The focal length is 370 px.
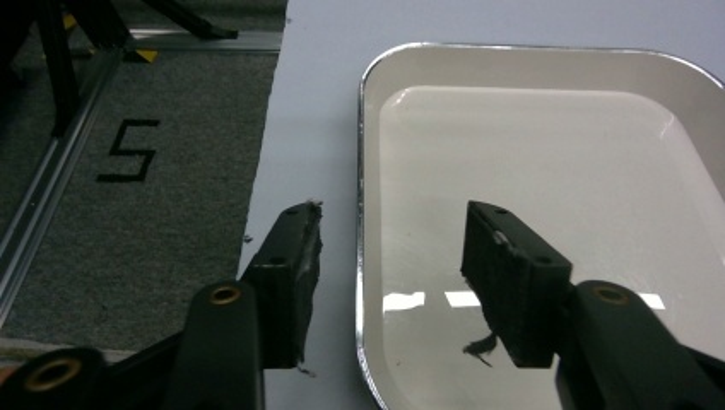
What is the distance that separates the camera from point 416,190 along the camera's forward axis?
5.83 inches

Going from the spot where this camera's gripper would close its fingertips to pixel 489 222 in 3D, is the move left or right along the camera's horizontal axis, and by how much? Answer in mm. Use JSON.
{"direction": "right", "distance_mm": 20}

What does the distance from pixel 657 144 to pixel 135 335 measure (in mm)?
981

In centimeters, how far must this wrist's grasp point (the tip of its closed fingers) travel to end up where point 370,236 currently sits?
2.5

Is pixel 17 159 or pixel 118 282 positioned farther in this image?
pixel 17 159

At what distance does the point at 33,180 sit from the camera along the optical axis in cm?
102.6

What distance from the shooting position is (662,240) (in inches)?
5.46

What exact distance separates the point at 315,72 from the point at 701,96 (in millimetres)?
171

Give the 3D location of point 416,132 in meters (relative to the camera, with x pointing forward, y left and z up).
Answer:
(0.163, -0.023, 0.032)

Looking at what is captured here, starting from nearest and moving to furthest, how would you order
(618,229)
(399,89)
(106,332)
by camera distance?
(618,229), (399,89), (106,332)

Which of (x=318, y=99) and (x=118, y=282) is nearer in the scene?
(x=318, y=99)

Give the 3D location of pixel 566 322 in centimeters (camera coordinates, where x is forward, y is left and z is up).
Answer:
(6.6, -3.6, -2.1)

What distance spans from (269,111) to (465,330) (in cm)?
12.5

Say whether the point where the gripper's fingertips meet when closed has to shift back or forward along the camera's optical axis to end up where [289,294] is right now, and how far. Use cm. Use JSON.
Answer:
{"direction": "back", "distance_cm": 4.3}

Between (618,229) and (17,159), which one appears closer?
(618,229)

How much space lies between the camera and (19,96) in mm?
1173

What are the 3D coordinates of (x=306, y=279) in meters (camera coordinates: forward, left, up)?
(0.080, 0.012, -0.016)

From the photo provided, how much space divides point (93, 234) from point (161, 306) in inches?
11.37

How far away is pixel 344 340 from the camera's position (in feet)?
0.397

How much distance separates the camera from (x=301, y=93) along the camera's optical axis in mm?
177

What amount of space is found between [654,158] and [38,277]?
46.56 inches

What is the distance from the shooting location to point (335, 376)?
0.116 metres

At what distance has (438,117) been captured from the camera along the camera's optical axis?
0.167 metres

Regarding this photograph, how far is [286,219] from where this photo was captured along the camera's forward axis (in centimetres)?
9.0

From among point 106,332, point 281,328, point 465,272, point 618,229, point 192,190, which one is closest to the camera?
point 281,328

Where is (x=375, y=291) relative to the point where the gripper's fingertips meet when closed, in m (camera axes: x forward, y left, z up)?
(0.014, 0.005, -0.022)

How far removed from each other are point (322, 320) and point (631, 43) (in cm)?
21.3
